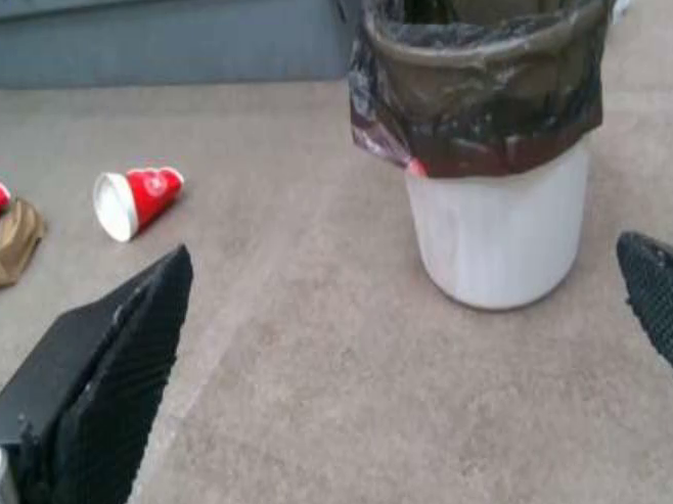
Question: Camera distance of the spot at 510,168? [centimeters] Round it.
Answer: About 47 cm

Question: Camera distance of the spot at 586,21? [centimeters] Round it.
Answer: About 42 cm

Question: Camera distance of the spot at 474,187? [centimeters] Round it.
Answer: About 51 cm

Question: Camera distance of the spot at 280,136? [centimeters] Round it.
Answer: About 102 cm

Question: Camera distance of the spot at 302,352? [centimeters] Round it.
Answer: About 62 cm

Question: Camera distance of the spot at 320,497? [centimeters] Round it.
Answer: About 50 cm

